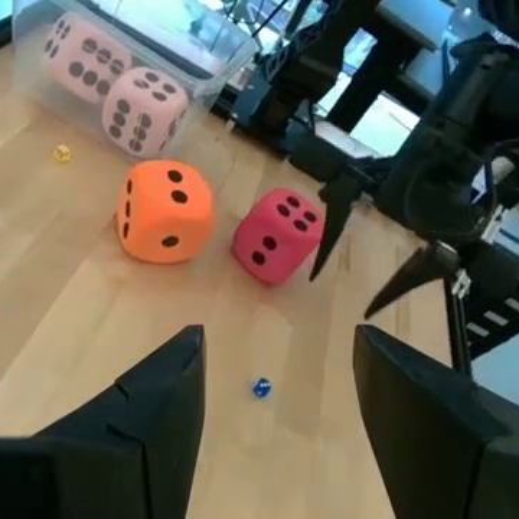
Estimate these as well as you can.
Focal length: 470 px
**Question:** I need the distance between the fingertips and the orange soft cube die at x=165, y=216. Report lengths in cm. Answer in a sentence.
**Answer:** The separation between the fingertips and the orange soft cube die at x=165, y=216 measures 34.6 centimeters.

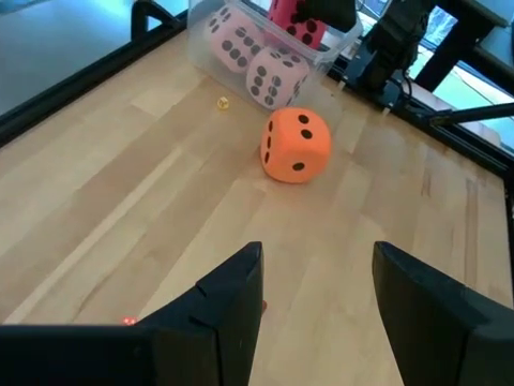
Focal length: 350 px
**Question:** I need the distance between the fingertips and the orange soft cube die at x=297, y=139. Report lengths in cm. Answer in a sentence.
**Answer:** The separation between the fingertips and the orange soft cube die at x=297, y=139 measures 35.7 centimeters.

